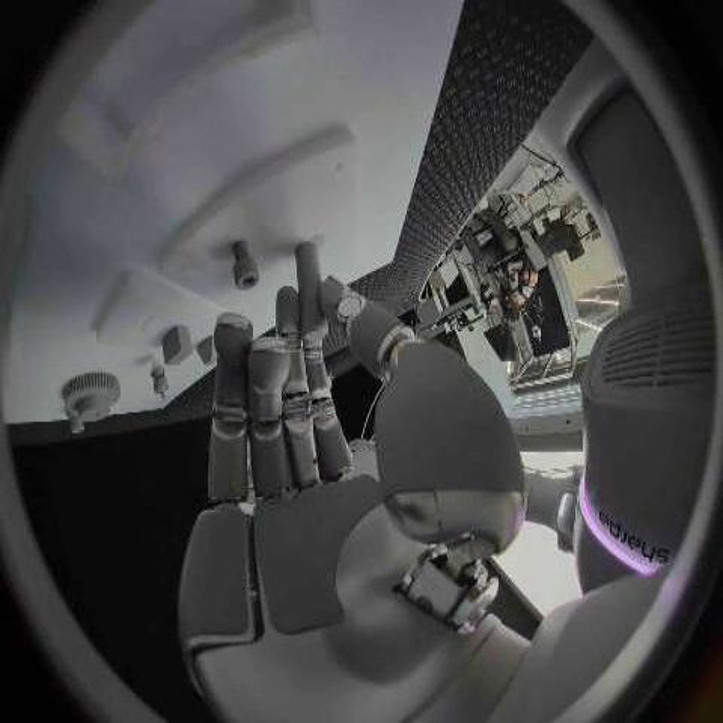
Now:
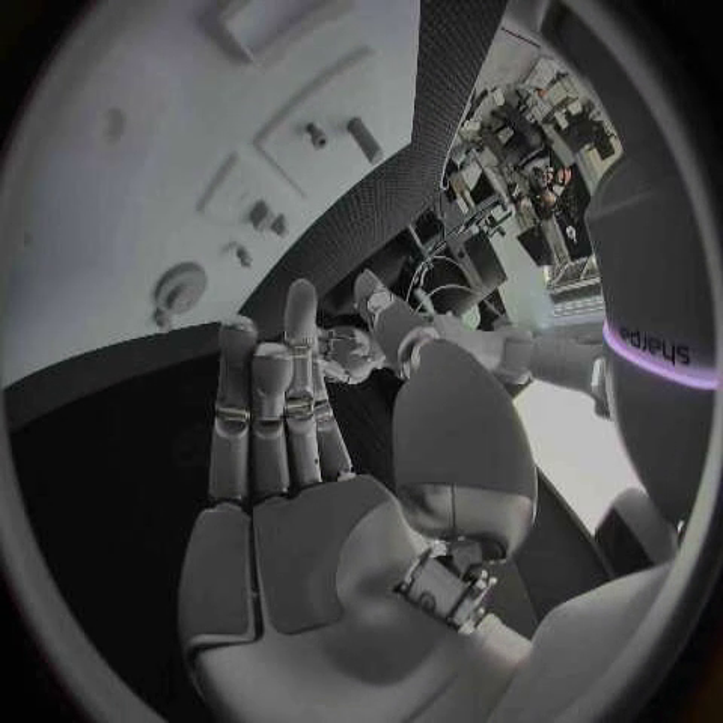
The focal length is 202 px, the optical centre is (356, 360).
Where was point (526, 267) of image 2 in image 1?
[490, 361]
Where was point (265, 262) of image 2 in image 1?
[199, 368]
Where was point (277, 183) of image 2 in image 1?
[198, 306]
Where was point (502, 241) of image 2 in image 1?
[469, 336]
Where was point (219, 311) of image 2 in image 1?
[145, 402]
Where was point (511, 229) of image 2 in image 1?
[479, 327]
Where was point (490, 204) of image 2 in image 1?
[464, 305]
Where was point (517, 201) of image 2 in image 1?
[487, 300]
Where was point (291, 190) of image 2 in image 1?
[221, 311]
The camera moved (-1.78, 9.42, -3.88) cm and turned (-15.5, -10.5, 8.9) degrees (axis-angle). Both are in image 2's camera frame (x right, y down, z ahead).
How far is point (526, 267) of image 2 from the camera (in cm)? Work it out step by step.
Match in image 1: (490, 361)
Lens distortion: too large to triangulate
Depth ≈ 235.1 cm
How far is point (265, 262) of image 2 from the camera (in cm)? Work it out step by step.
Match in image 1: (199, 368)
Lens distortion: too large to triangulate
Depth ≈ 27.7 cm
